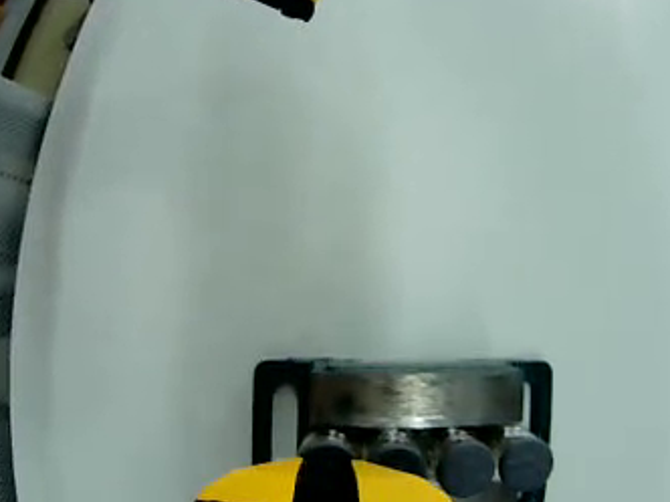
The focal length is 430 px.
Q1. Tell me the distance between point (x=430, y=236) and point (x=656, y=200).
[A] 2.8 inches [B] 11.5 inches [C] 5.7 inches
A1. [C] 5.7 inches

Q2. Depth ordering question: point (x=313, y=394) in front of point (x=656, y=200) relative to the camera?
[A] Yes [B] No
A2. [A] Yes

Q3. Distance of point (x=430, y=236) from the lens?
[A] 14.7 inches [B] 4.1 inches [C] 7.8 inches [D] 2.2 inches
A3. [C] 7.8 inches

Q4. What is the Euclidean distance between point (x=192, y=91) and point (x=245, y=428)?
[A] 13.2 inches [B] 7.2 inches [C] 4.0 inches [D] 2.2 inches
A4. [B] 7.2 inches

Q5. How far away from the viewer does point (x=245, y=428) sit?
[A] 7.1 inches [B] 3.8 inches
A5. [A] 7.1 inches

